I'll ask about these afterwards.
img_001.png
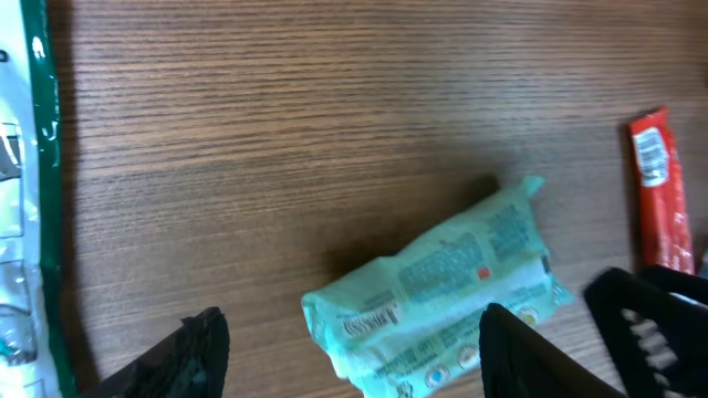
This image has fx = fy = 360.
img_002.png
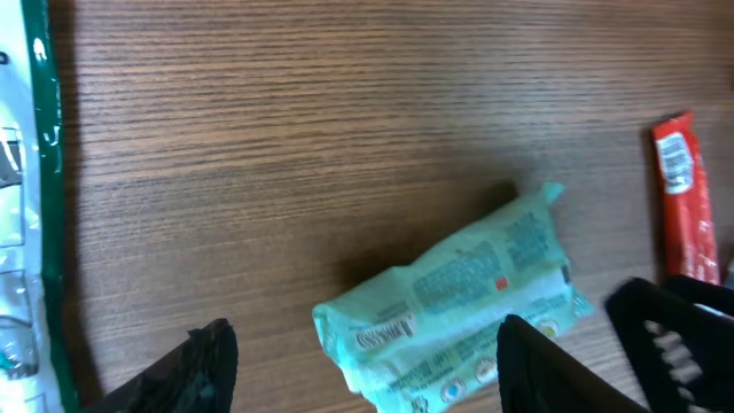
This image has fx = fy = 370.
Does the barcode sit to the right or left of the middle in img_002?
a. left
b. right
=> b
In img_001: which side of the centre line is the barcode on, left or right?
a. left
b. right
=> b
